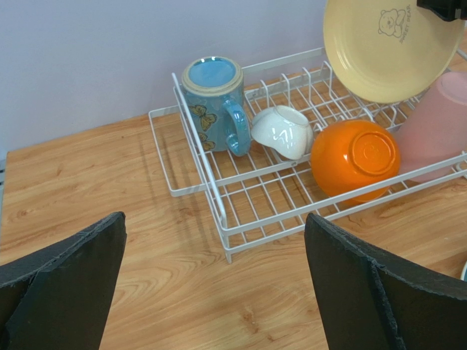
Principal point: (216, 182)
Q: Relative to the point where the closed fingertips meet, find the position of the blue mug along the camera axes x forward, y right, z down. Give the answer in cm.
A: 28.3, -0.4, -16.2
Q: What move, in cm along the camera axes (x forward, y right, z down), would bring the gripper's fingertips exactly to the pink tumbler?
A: 23.5, 26.5, -8.0
